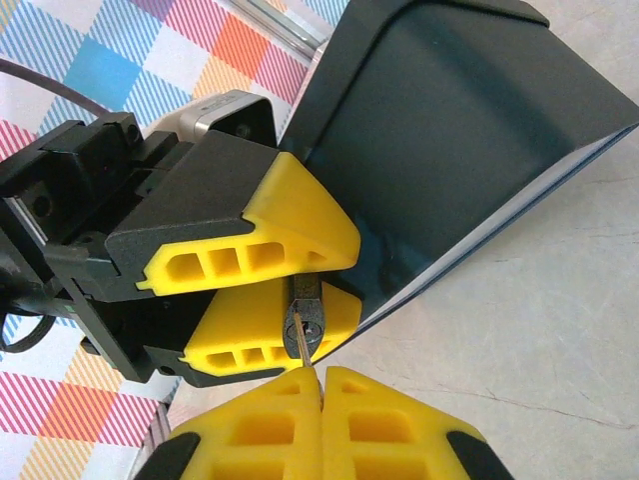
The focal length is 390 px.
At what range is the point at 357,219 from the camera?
13.9cm

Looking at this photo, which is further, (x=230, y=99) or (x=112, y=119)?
(x=230, y=99)

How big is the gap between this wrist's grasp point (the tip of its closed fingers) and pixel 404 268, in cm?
5.5

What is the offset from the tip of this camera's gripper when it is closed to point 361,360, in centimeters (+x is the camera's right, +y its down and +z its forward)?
(3.6, 5.9, 21.6)

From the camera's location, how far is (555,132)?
0.306 ft

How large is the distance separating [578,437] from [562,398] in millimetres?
17

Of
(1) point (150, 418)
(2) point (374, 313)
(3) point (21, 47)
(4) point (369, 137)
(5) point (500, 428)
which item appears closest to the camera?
(4) point (369, 137)

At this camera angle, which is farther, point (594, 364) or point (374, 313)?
point (594, 364)

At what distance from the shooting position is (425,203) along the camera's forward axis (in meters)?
0.118

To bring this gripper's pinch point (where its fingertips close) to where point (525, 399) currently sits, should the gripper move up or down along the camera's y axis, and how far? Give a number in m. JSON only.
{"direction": "down", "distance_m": 0.045}

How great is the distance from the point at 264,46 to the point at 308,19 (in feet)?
0.323

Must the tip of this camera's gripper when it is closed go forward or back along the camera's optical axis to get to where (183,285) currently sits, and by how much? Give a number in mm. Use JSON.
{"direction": "forward", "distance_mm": 19}

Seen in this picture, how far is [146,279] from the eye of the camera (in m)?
0.110

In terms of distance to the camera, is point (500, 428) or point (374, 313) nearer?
point (374, 313)

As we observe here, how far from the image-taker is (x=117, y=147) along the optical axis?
0.126 meters

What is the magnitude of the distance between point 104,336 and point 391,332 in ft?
0.693

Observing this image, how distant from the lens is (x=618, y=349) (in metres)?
0.174

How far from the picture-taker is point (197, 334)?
136 millimetres

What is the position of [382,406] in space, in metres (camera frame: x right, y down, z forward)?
(0.012, 0.030, 0.071)

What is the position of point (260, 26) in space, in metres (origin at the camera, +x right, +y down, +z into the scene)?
(-0.104, -0.406, 0.738)

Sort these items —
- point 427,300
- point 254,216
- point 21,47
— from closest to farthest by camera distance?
1. point 254,216
2. point 427,300
3. point 21,47

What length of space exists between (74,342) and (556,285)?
2.234 feet

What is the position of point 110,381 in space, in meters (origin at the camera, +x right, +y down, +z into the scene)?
(-0.346, 0.237, 0.658)

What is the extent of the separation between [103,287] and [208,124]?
0.283ft

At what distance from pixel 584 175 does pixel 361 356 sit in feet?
0.639

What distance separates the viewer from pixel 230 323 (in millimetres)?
137

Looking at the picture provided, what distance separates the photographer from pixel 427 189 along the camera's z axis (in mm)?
117
